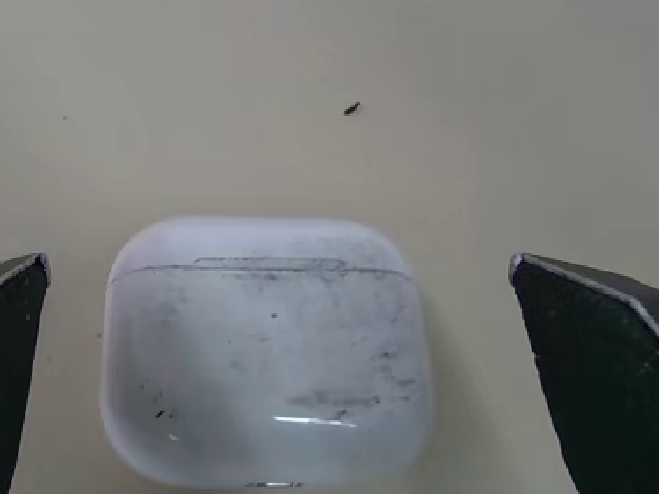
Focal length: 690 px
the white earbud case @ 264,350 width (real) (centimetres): 5
